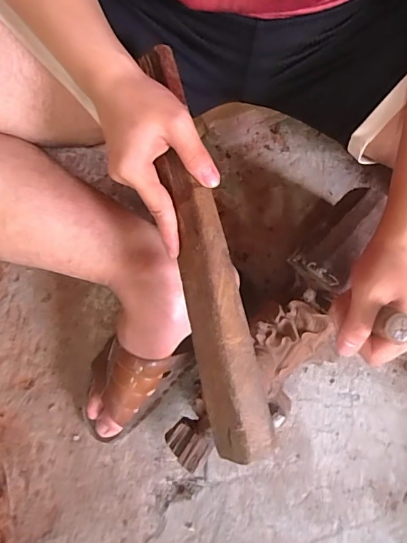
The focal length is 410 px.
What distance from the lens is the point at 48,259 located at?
42.8cm

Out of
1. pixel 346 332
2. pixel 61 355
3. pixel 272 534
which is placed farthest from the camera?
pixel 61 355

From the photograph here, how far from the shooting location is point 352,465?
472mm

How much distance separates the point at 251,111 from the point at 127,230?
0.25 metres

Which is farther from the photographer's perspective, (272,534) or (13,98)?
(272,534)

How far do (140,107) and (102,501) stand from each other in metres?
0.43

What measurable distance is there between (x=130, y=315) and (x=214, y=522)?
25.1 cm

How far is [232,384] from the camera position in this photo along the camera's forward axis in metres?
0.33

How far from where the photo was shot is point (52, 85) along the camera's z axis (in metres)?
0.40

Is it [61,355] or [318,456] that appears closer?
[318,456]

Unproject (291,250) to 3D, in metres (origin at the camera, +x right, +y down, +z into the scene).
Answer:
(0.117, -0.029, 0.532)

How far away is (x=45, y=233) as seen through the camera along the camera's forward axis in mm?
411

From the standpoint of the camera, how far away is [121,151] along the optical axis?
328 mm

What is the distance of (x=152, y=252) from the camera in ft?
1.42

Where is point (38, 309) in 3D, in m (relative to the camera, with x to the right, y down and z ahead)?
(-0.201, 0.044, 0.554)

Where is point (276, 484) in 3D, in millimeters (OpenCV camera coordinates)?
(86, 239, 480)

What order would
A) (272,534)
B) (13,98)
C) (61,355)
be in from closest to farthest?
(13,98), (272,534), (61,355)

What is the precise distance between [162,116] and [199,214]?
0.265ft

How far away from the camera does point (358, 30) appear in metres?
0.38

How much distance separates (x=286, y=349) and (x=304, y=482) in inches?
6.38

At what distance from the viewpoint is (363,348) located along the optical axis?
32.2 cm

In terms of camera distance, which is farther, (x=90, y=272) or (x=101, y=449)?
(x=101, y=449)

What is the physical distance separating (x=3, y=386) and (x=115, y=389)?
16.5 cm
